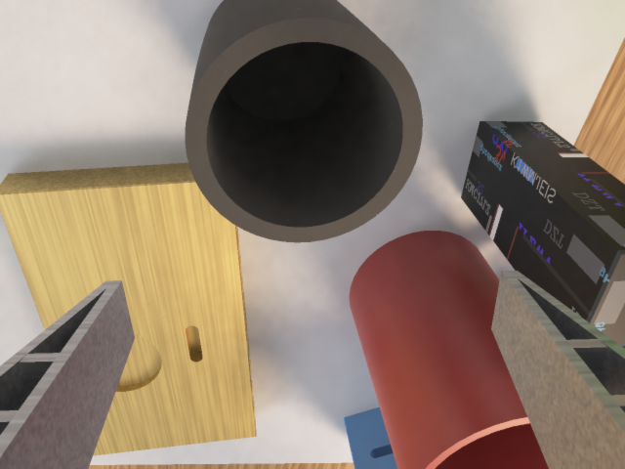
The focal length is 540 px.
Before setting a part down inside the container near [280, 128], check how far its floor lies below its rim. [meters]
0.070 metres

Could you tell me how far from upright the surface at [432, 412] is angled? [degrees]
0°

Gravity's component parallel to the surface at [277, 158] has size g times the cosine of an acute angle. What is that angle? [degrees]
1°

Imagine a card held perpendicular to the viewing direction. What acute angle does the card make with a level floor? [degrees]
34°

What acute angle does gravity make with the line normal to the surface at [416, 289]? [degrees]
90°

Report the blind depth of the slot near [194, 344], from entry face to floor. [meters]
0.006 metres

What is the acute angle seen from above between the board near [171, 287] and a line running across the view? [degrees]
90°

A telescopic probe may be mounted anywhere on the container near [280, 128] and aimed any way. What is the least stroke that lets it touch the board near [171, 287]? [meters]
0.015 metres

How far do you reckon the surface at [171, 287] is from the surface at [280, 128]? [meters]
0.078 metres

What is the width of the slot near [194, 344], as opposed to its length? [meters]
0.006 metres

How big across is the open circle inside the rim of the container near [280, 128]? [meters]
0.046 metres

